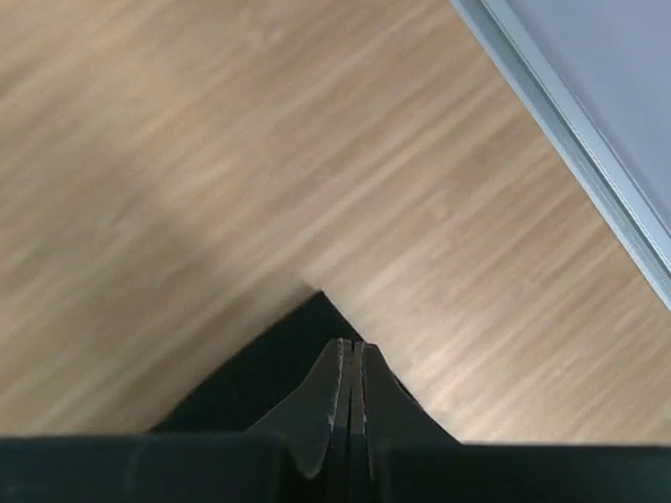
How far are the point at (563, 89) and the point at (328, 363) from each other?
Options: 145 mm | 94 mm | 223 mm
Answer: 145 mm
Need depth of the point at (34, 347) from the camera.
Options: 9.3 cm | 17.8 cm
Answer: 17.8 cm
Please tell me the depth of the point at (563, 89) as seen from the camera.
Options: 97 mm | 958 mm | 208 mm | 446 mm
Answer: 208 mm
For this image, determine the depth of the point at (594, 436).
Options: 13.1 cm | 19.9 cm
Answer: 19.9 cm
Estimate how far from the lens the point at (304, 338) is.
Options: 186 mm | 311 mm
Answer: 186 mm
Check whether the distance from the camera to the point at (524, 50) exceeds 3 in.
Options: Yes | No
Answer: Yes
